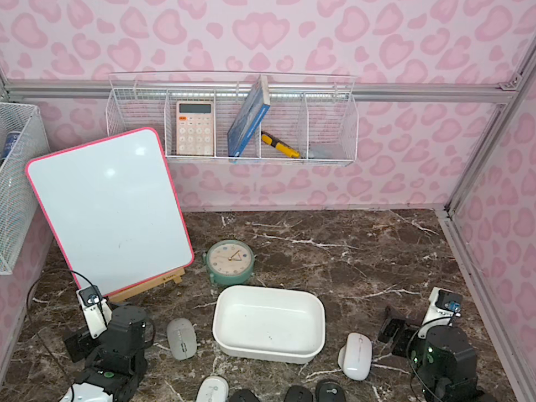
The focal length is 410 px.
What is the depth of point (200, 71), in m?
0.96
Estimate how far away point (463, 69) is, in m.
0.95
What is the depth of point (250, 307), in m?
1.02
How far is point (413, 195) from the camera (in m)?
1.24
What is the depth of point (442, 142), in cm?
110.3
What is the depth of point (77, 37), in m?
0.89
